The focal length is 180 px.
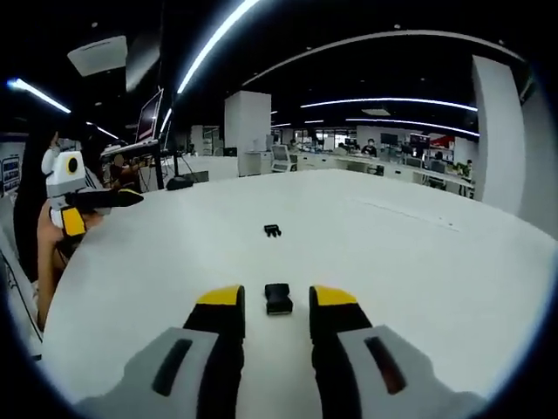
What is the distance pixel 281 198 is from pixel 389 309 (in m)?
0.359

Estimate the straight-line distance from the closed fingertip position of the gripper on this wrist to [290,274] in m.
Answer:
0.060

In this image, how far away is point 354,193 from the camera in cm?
51.2

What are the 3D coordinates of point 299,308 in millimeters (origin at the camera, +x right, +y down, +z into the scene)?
(18, 85, 138)

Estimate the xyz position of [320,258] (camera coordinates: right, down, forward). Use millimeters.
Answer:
(51, 62, 215)

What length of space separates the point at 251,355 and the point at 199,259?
0.138 meters

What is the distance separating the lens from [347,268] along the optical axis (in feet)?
0.639

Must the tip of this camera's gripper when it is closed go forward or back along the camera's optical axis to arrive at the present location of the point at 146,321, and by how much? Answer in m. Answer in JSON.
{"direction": "back", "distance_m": 0.029}

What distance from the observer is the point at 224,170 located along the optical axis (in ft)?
6.805

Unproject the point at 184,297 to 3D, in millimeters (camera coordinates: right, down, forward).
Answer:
(-86, 81, 138)

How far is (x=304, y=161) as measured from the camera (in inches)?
123.20

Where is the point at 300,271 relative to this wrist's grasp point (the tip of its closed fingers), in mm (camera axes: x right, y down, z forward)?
(13, 13, 64)

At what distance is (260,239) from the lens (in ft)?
0.852

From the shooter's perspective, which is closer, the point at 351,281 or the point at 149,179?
the point at 351,281

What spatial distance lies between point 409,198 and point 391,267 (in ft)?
1.315

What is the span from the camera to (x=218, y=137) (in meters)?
5.088

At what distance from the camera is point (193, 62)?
7.575 ft

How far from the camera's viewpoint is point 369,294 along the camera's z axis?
149mm

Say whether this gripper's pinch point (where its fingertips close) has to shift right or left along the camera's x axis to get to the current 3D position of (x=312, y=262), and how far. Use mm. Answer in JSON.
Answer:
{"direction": "right", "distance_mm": 29}

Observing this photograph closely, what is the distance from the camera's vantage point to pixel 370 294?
14.9 cm

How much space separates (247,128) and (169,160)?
3.165m

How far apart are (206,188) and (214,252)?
15.05 inches

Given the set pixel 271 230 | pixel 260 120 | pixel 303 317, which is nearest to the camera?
pixel 303 317

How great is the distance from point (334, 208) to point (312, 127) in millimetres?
5924

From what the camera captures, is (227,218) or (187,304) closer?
(187,304)

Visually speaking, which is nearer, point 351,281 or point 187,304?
point 187,304

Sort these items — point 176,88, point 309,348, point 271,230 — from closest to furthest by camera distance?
point 309,348 < point 271,230 < point 176,88
